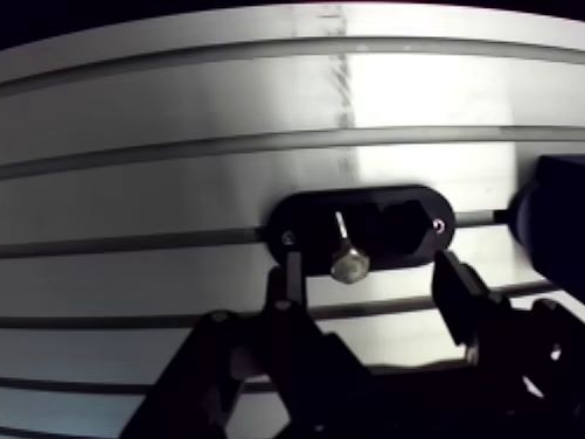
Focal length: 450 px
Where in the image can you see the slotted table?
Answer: (92, 152)
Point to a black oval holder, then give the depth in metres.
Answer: (408, 222), 0.229 meters
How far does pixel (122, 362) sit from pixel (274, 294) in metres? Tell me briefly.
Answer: Around 0.166 meters.
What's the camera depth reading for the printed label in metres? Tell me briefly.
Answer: I don't see the printed label anywhere in the frame.
